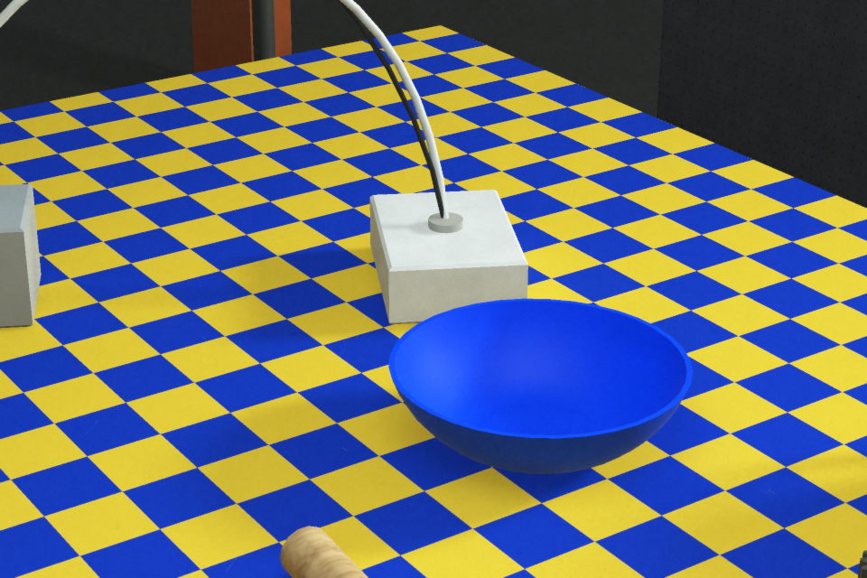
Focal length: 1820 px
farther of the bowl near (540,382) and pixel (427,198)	Pixel (427,198).
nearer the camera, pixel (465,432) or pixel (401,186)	Pixel (465,432).
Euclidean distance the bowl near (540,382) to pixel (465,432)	12.5 cm.
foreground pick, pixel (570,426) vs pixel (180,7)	Pixel (570,426).
